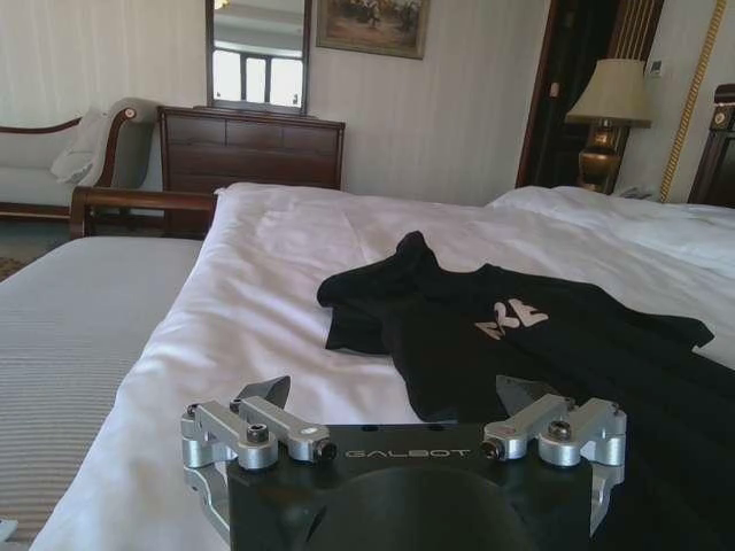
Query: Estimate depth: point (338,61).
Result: approx. 326.1cm
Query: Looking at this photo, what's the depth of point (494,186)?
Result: approx. 379.6cm
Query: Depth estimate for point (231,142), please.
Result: approx. 286.4cm
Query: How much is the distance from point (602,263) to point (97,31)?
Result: approx. 340.3cm
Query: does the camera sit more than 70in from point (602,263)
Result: no
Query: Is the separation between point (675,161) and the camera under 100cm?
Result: no
